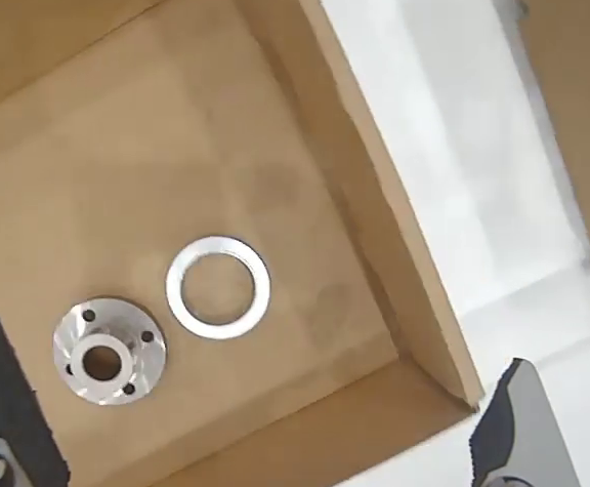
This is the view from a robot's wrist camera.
Query: Give me the range from the camera to the surface at 252,49.
Result: The depth is 23.6 cm.
Query: Please give distance of the surface at 441,47 from the surface at 441,332.
Result: My estimate is 13.6 cm.
Query: Along the viewing direction, how far away is the surface at 56,340?
Result: It's about 23.0 cm away.
Query: I'm trying to tell which is farther from the camera, the surface at 144,485 or the surface at 441,332.
Result: Looks like the surface at 144,485.
Query: Please estimate how far the surface at 209,103 lies from the surface at 144,485.
Result: I'd say 20.3 cm.
Query: How far does the surface at 209,103 lie from the point of view of this shot?
Result: The surface at 209,103 sits about 23.6 cm away.
Query: Please verify whether the lens is less than 38 cm from the surface at 441,47. Return a boolean.
Result: True
